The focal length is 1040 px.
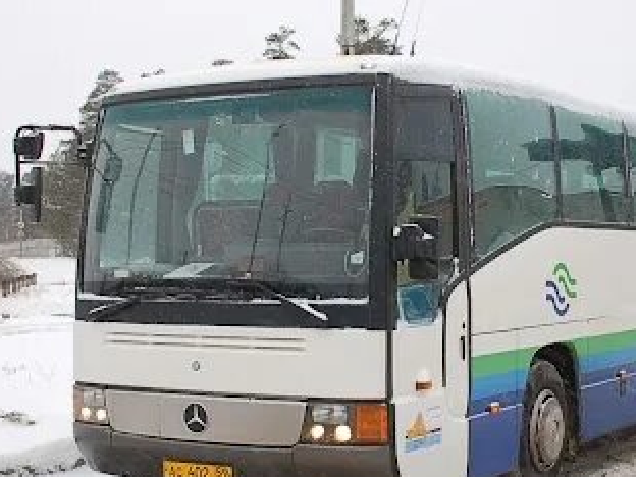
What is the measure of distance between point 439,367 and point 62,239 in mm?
63268

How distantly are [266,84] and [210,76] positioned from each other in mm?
446

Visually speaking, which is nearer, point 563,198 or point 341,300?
point 341,300

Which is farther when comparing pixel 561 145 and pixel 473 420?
pixel 561 145

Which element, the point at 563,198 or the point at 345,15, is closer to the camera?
the point at 563,198

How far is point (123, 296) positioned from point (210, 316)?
0.70 m

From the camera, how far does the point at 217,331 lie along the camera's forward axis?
252 inches

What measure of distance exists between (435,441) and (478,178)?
177 cm

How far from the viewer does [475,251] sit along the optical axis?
22.5 ft

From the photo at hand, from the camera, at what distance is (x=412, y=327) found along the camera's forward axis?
246 inches

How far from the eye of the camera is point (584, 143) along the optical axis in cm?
849

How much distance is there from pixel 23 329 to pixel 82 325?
14.5 meters

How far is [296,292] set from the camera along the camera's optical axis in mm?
6199

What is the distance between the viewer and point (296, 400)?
618 cm

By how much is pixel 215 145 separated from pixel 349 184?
3.25ft

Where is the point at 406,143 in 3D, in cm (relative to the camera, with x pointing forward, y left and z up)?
(638, -54, 58)

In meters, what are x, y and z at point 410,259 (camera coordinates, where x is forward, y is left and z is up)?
(6.13, -0.55, -0.13)

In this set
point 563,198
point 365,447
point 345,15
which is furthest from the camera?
point 345,15

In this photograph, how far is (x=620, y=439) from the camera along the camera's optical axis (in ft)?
33.8

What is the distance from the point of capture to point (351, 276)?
20.1ft

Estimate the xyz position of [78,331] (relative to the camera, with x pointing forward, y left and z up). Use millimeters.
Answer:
(7058, 1559, -610)

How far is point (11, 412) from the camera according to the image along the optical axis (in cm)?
997

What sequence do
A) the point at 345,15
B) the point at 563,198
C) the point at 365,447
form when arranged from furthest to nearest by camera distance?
the point at 345,15, the point at 563,198, the point at 365,447
